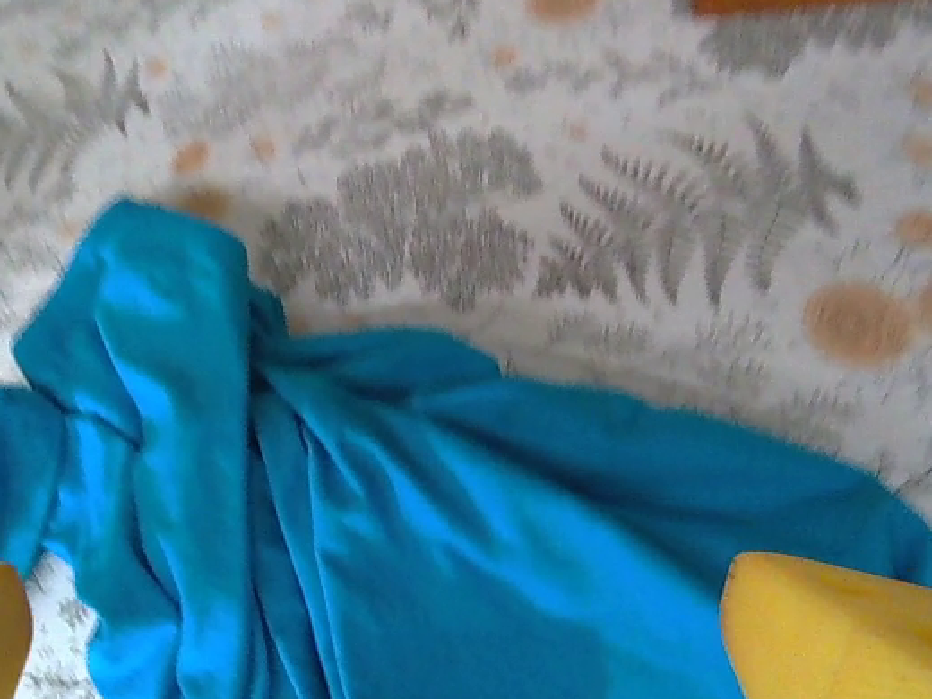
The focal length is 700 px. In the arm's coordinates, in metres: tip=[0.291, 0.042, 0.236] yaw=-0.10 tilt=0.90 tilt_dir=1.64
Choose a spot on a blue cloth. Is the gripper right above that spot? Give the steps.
Blue cloth: at (359, 543)
Going straight down, the gripper lands at: (475, 634)
Offset right in the picture ≈ -0.038 m
Offset up in the picture ≈ 0.031 m
Picture right, in the arm's axes = (cos(yaw), sin(yaw)) = (cos(-0.10), sin(-0.10)) = (0.995, -0.100)
Picture up, in the arm's axes = (-sin(yaw), cos(yaw)) = (0.100, 0.995)
Move = offset right × picture right + offset up × picture up = -0.038 × (0.995, -0.100) + 0.031 × (0.100, 0.995) = (-0.035, 0.035) m
Target = tip + move = (0.291, 0.042) + (-0.035, 0.035) = (0.256, 0.077) m
Length of the move = √((-0.035)² + 0.035²) = 0.049 m
Lined up (within 0.02 m)? 0.049 ≥ 0.02, so no
